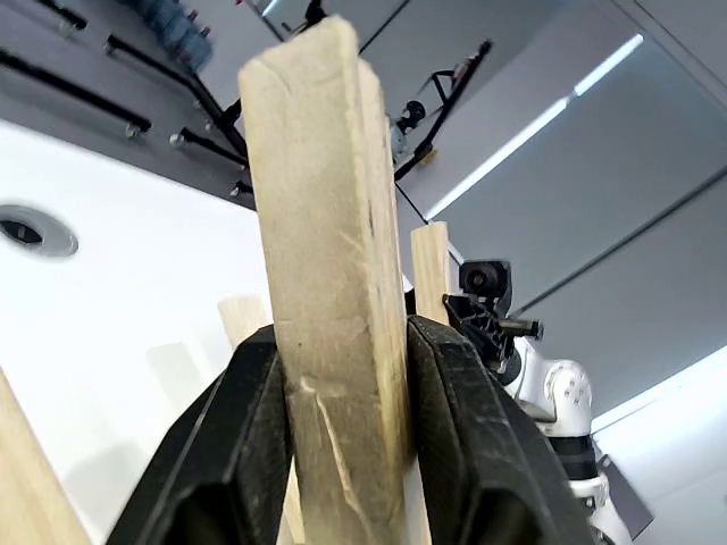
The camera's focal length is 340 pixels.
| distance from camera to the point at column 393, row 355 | 7.1 centimeters |
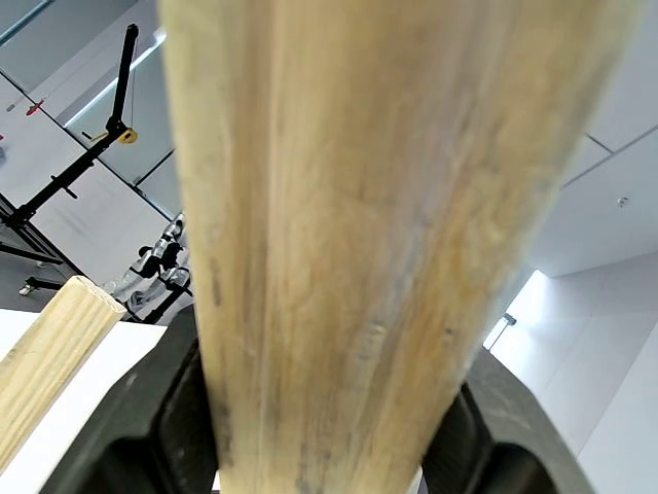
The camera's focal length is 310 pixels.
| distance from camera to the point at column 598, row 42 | 3.6 centimeters |
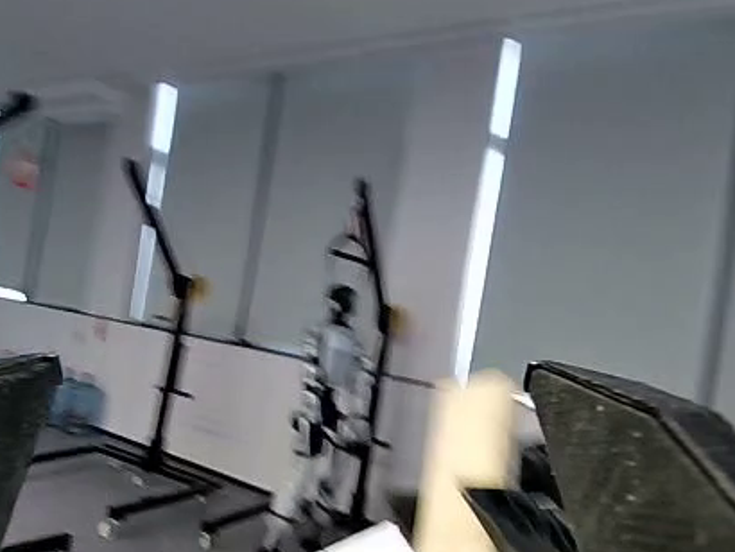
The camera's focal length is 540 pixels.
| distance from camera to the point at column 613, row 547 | 7.2 centimeters |
